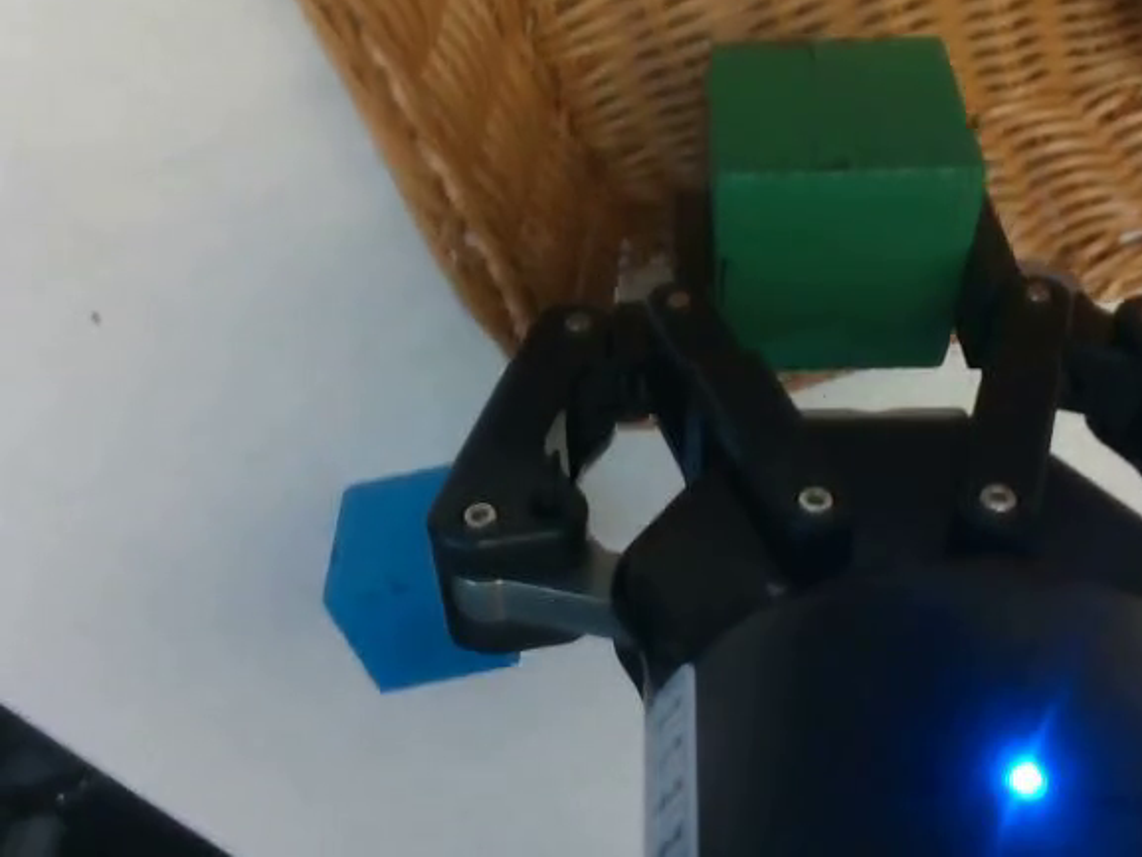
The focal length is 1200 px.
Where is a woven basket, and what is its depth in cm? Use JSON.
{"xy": [517, 46], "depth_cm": 28.8}
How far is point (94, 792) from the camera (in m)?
1.654
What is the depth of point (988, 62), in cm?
30.5
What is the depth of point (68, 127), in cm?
32.0
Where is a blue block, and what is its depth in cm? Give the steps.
Pixel: (384, 604)
Endpoints: (365, 484), (440, 680)
Size in the image = √((440 - 365)² + (680 - 484)²) = 210 px
True size ≈ 7.0 cm
Depth = focal length · true size / size in the image = 1200 · 7.0 / 210 = 40.0 cm
